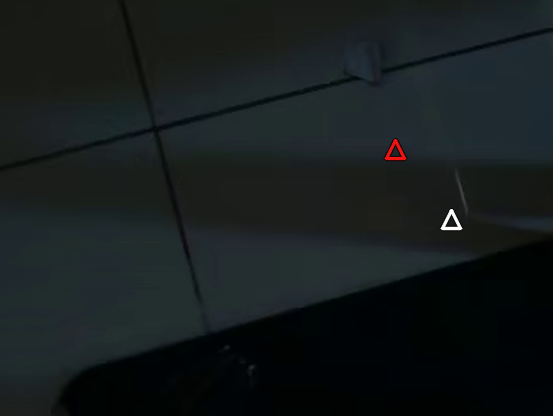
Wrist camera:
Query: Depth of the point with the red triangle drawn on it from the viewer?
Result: 669 millimeters.
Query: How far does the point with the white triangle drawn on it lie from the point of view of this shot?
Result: 653 millimeters.
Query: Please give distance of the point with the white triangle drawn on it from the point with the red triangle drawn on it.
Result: 84 millimeters.
